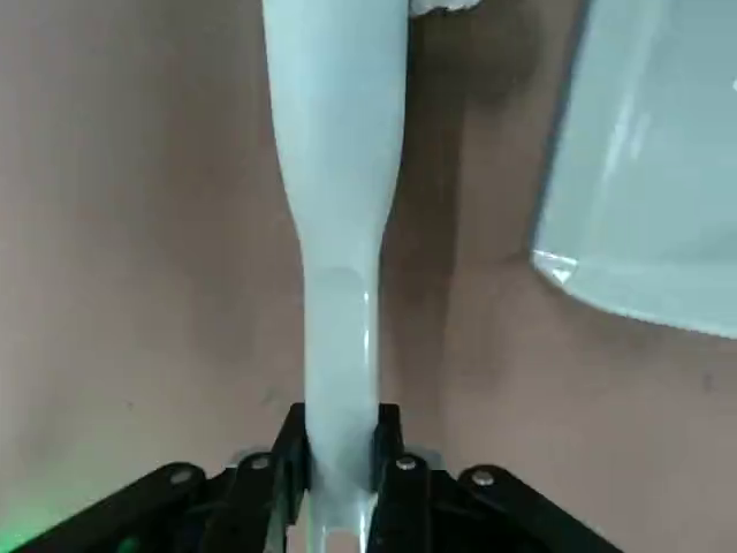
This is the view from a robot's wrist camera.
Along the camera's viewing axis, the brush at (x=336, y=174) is 12.3 cm out.
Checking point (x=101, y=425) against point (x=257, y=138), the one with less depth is point (x=257, y=138).
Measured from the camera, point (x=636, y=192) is 16.7 cm away.
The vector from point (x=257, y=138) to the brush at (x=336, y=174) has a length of 7.1 cm.
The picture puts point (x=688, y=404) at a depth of 19.6 cm.
